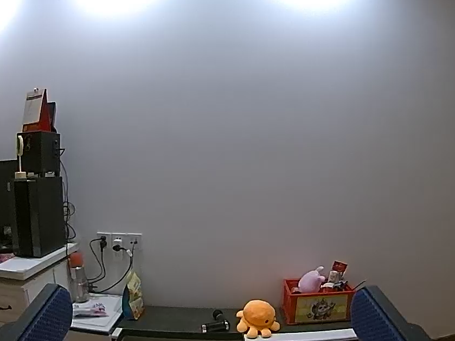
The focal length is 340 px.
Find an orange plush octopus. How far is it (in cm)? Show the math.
Pixel: (256, 317)
Edges: (240, 319), (275, 319)
Size in pixels = 275 - 240 = 35 px
True size ≈ 15.2 cm
Depth = focal length * true size / size in pixels = 340 * 15.2 / 35 = 147.7 cm
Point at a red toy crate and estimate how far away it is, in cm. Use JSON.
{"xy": [319, 307], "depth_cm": 142.1}
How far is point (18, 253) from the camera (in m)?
1.35
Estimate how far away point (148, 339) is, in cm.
68.8
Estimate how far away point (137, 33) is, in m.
1.59
